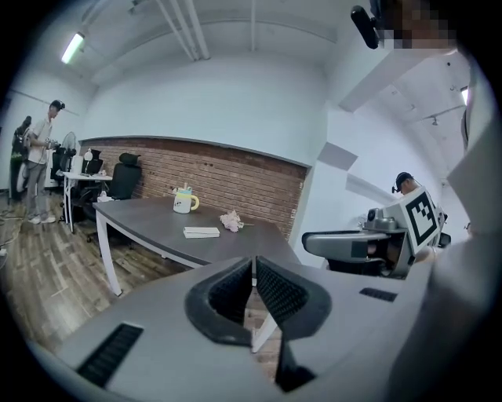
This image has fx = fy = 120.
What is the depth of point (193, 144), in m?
1.249
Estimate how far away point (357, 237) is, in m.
0.108
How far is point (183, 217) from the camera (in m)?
0.688
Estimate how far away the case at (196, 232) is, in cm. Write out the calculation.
Real span ≈ 17.0 cm
Edges: (183, 232), (220, 232)
Apparent span = 220 − 183 = 37 px
Distance = focal length × real span / apparent span = 120 × 17.0 / 37 = 55.1 cm
